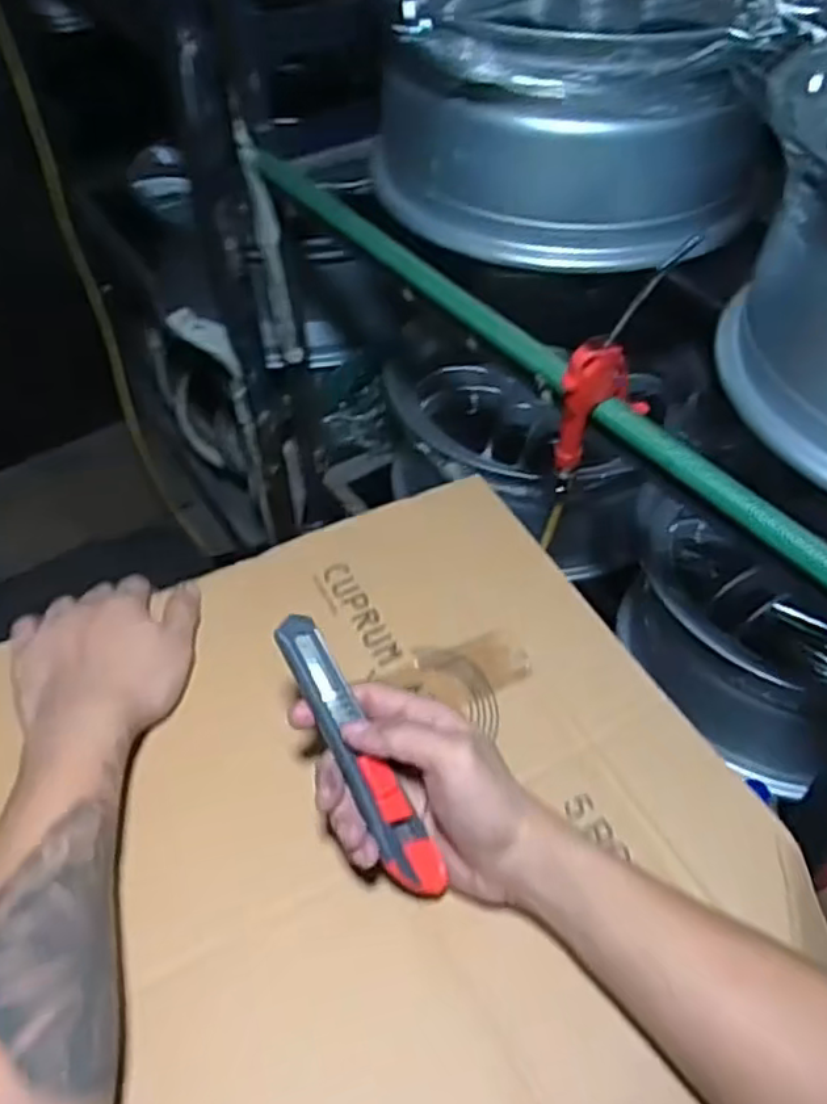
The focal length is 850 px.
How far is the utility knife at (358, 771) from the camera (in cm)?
44.9
